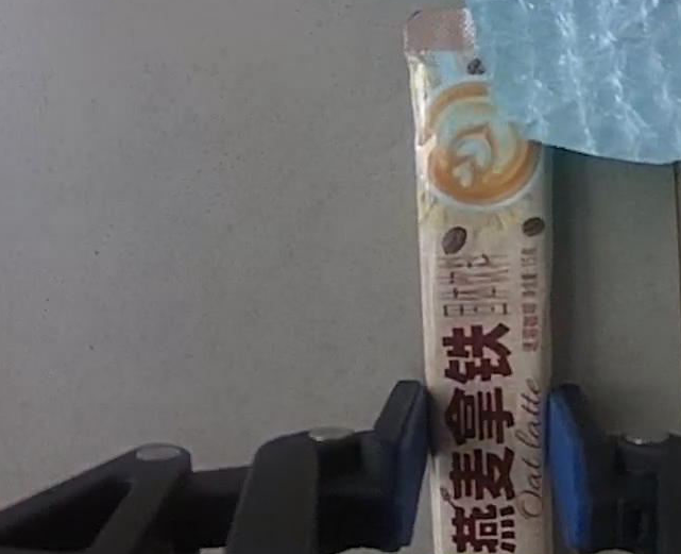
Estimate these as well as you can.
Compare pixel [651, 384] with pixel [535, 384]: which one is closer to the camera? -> Pixel [535, 384]
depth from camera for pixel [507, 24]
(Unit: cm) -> 14.1 centimeters
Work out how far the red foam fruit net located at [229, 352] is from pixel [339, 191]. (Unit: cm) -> Not in the image
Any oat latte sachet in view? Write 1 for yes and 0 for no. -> 1
